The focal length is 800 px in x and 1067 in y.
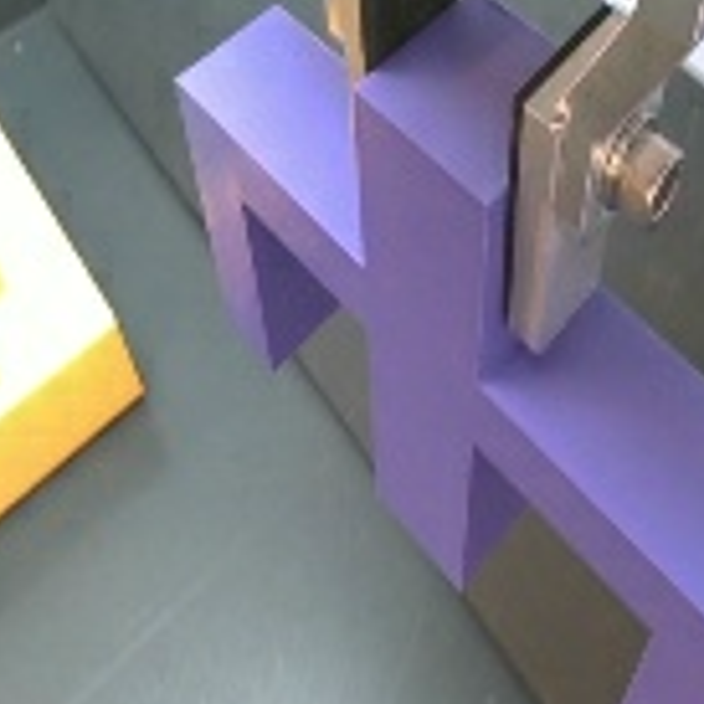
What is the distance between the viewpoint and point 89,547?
0.432m

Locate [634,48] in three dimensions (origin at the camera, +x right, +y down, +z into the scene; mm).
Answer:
(38, -31, 106)

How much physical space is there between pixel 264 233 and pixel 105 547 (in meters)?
0.268

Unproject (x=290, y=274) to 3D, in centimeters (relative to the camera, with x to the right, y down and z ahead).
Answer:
(-1.6, -1.5, 22.1)

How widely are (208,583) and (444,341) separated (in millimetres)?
296

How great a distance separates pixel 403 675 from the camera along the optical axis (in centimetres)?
38.5

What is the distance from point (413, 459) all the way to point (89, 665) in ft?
0.911

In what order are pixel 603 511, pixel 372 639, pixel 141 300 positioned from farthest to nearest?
1. pixel 141 300
2. pixel 372 639
3. pixel 603 511

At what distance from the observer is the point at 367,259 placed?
15.8 centimetres

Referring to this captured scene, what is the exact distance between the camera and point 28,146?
0.573 m

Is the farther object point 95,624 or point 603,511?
point 95,624

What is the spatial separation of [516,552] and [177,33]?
33.0cm

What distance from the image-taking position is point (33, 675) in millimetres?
403

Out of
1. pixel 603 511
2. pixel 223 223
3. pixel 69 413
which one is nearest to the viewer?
pixel 603 511

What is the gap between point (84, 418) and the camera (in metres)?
0.448

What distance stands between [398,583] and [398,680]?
38 millimetres

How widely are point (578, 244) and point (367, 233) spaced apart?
0.043 m

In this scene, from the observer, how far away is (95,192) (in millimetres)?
549

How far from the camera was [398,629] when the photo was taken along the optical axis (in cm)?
39.6

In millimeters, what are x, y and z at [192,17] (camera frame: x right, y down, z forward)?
(-98, -156, 517)

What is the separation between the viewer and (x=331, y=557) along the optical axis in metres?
0.416

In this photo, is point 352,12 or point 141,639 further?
point 141,639
